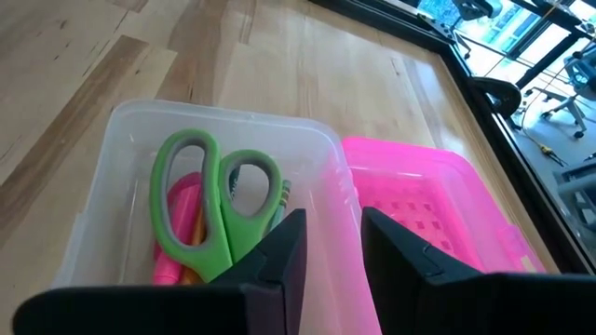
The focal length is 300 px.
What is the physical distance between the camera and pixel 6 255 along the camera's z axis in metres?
0.13

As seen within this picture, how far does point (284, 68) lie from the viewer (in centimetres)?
30.2

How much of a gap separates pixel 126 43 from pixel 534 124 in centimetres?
367.5

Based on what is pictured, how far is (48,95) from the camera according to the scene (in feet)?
0.61

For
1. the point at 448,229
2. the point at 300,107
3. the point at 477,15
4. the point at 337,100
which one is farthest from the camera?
the point at 477,15

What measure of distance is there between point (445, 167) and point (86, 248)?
0.878 ft

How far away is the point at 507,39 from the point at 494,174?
382.2 cm

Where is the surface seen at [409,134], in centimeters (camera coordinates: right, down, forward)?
(11.1, -3.8, 31.6)

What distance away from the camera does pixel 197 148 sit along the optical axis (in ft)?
0.67

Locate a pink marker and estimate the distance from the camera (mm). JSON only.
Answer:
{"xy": [186, 215], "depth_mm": 155}

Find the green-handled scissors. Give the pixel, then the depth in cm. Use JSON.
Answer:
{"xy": [219, 209], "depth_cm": 15.2}

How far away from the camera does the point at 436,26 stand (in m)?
0.52

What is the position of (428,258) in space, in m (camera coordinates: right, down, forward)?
(0.028, 0.019, 0.066)

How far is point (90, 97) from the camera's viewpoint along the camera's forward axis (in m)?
0.20

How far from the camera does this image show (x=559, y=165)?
260.4 centimetres

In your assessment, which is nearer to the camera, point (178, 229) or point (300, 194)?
point (178, 229)

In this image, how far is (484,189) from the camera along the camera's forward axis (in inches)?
9.68

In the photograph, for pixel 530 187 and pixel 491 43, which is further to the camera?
pixel 491 43

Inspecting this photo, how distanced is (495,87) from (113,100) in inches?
18.20
